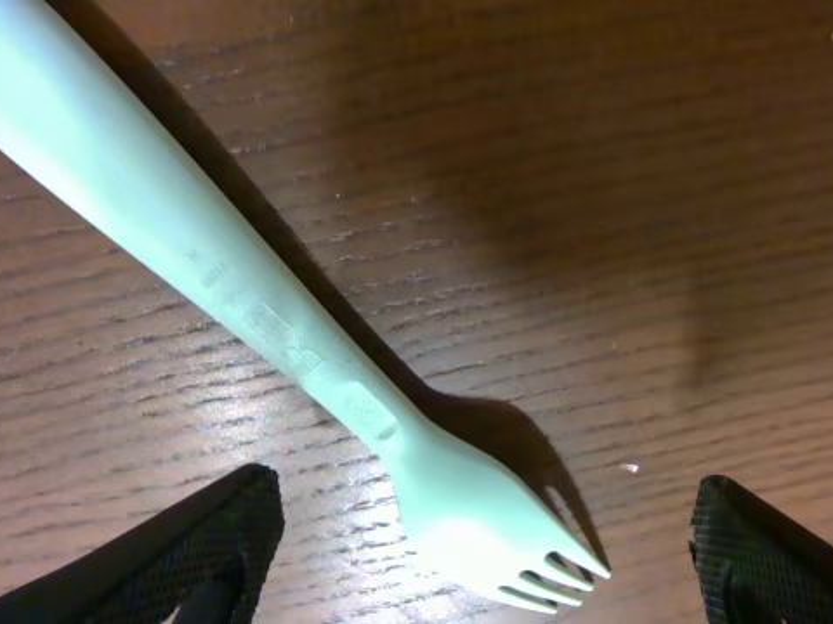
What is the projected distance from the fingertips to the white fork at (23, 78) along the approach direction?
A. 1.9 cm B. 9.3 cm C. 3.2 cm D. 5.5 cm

A. 1.9 cm

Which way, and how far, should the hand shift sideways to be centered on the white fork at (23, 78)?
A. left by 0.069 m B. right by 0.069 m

A. left by 0.069 m

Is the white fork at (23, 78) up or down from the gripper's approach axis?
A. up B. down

A. up

